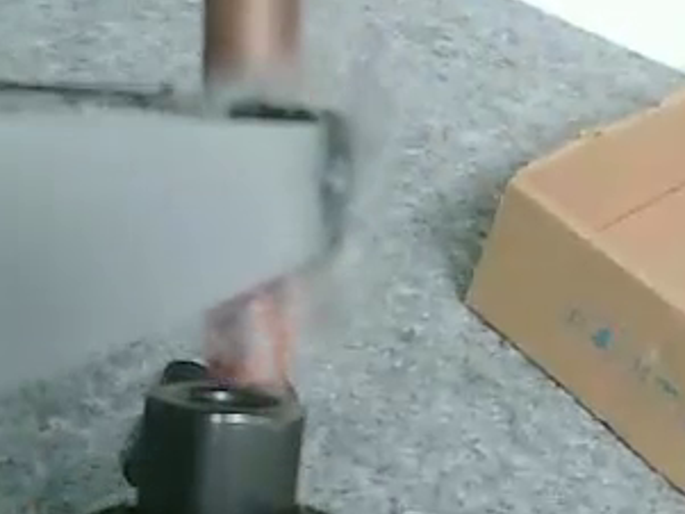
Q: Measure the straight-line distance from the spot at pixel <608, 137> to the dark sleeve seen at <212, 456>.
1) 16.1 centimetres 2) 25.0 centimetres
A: 2
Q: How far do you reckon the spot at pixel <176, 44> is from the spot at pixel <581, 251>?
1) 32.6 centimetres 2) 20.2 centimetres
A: 2
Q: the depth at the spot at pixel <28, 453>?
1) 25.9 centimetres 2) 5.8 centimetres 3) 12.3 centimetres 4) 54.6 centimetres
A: 1
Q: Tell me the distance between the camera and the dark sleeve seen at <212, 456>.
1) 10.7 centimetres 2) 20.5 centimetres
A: 1
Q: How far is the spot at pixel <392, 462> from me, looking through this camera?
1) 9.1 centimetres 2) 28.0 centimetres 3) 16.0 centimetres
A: 2
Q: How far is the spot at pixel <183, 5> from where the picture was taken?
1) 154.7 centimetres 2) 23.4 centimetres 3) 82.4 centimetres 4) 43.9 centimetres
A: 4
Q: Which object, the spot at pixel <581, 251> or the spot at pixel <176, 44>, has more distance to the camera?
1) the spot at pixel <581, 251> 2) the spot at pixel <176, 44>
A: 2
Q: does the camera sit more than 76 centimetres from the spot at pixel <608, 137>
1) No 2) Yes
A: 1
